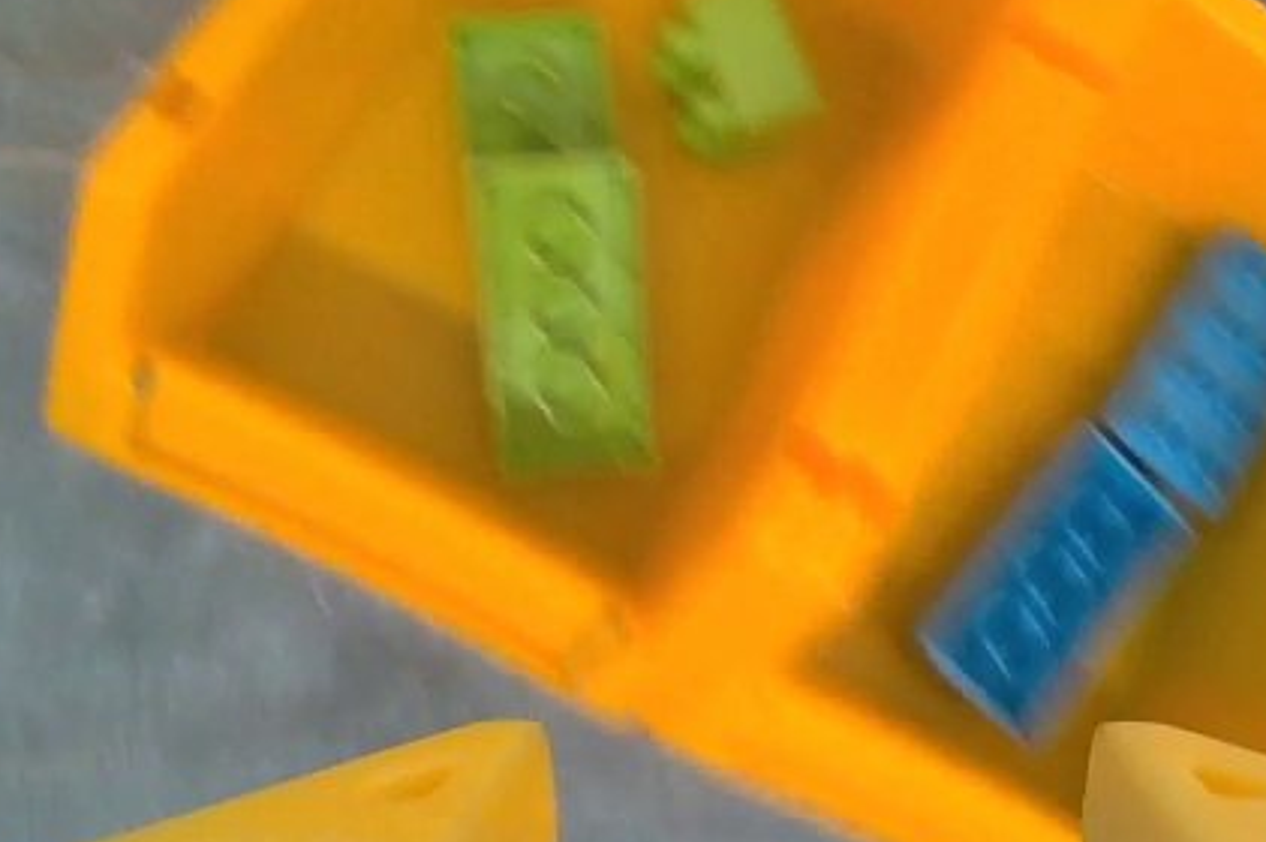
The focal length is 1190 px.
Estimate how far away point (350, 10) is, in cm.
20.4
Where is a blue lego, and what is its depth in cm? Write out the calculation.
Location: (1090, 539)
Edges: (966, 693), (1143, 476)
Span in pixels = sqrt((1143 - 966)^2 + (693 - 476)^2) = 280 px
Real span ≈ 6.4 cm
Distance = focal length * real span / span in pixels = 1190 * 6.4 / 280 = 27.2 cm
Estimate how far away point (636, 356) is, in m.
0.243
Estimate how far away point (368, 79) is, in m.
0.240
